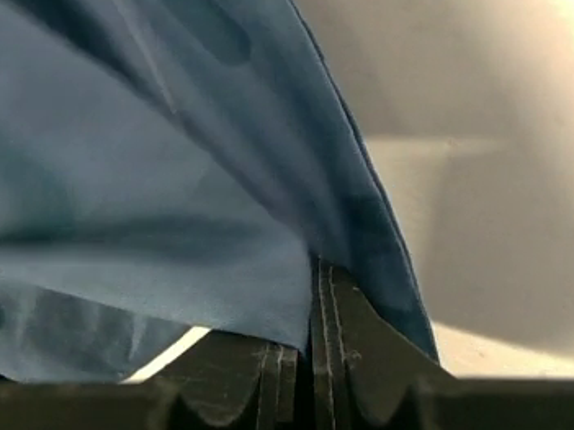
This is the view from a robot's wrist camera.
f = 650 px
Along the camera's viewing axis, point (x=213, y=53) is 0.150 m out.
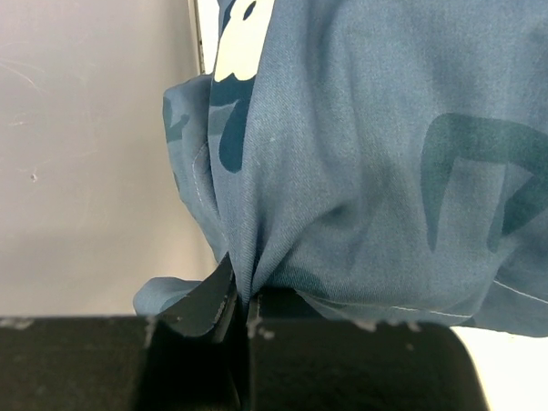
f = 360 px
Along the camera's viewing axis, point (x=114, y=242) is 0.291 m out.
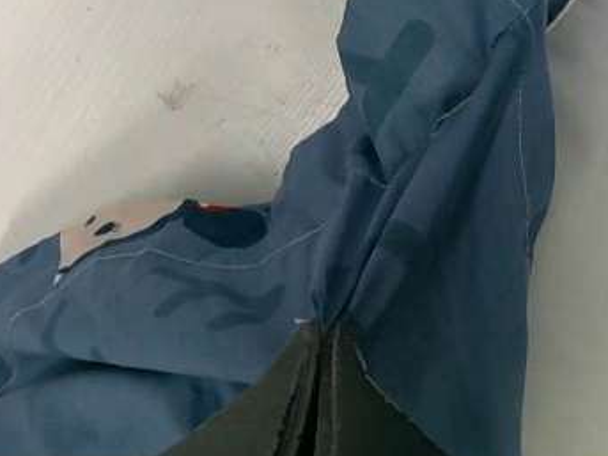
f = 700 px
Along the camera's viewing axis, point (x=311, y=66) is 0.353 m out.
